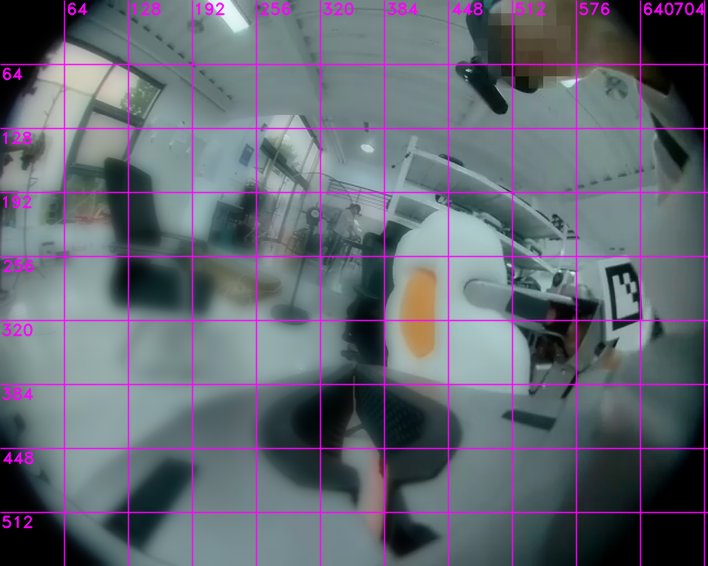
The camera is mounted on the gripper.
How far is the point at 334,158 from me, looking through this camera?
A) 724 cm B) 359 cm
A) 724 cm
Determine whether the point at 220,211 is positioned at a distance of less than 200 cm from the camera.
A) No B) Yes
A) No
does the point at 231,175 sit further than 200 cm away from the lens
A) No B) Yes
B) Yes
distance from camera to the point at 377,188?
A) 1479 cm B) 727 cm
B) 727 cm
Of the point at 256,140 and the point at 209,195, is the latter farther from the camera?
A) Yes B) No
B) No
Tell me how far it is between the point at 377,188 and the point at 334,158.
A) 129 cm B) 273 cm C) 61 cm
B) 273 cm
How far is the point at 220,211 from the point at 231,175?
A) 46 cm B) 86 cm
B) 86 cm
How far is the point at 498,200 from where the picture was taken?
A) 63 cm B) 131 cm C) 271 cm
B) 131 cm
